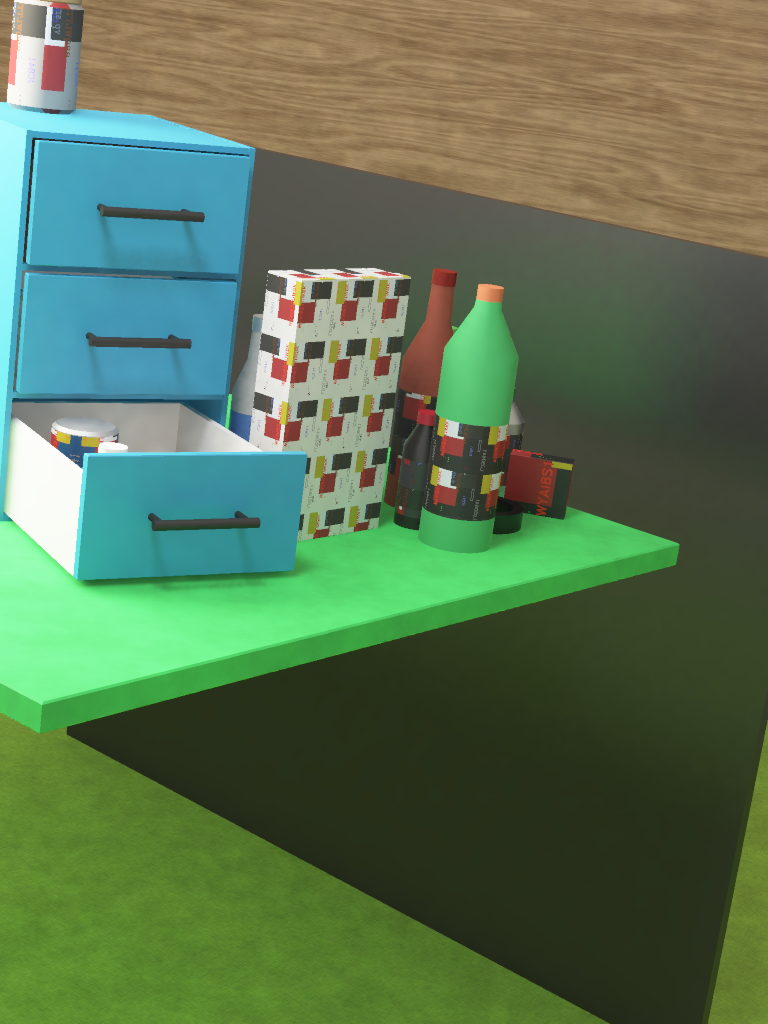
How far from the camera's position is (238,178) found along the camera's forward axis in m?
2.101

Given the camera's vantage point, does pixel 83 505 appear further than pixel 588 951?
No

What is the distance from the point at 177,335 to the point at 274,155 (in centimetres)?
111.8

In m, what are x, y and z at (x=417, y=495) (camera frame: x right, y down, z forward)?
(0.041, -0.020, 2.268)

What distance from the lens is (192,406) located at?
7.422ft

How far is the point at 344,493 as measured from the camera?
2.205 metres

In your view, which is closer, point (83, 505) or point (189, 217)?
point (83, 505)

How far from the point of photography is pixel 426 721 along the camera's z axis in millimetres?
3095

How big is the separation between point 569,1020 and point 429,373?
1.159 m

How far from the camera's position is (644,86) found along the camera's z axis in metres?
4.976

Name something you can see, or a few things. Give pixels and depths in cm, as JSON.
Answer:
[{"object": "bottle", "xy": [470, 430], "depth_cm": 217.1}]

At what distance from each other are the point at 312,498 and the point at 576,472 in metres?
0.767

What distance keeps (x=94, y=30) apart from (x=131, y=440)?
368.1cm

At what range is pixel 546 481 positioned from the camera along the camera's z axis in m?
2.406

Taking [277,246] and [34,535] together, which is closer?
[34,535]

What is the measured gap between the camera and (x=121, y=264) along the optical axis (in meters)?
2.063

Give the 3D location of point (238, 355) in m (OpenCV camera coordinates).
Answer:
(-0.255, -0.274, 3.278)

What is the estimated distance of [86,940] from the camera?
116.54 inches
